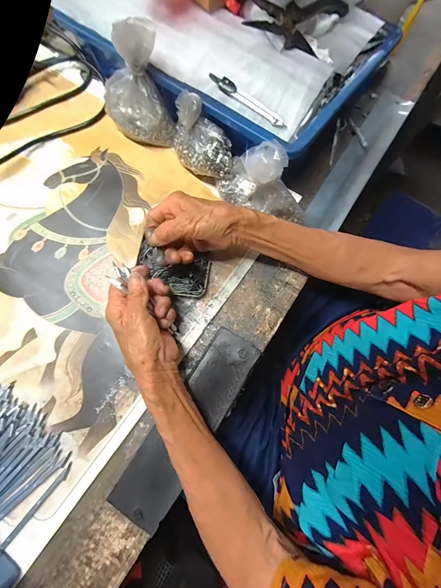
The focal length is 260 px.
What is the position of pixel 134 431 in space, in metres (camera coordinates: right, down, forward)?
(-0.097, 0.156, 0.293)

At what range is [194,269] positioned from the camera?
0.337 metres

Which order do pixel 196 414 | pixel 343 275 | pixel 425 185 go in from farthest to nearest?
pixel 425 185, pixel 343 275, pixel 196 414

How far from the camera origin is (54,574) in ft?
0.842

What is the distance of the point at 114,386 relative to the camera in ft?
1.007

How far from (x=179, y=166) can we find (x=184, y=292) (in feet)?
0.679

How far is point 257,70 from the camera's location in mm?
323

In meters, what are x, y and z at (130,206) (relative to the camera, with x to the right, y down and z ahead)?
(-0.130, -0.127, 0.375)

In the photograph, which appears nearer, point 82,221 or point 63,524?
point 63,524

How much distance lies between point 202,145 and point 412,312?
0.316 metres

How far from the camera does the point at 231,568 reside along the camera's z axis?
0.220 meters

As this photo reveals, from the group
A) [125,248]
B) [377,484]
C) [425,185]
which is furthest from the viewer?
[425,185]

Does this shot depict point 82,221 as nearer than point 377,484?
No

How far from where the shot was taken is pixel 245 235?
0.292 m

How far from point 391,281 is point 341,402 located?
151 mm

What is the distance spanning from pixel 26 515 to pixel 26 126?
54.0 centimetres

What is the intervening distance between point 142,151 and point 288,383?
1.343ft

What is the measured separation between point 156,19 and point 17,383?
500 millimetres

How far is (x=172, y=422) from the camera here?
0.235m

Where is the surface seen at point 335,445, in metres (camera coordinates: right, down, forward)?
(0.106, 0.139, 0.237)

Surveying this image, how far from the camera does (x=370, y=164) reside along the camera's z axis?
1.293 ft

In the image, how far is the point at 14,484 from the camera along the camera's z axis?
276mm
